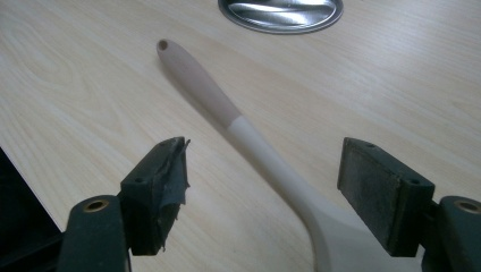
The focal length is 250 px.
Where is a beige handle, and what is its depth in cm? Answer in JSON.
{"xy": [180, 64], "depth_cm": 21.3}
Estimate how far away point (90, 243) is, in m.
0.052
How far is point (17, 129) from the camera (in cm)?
17.8
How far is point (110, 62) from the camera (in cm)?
22.4
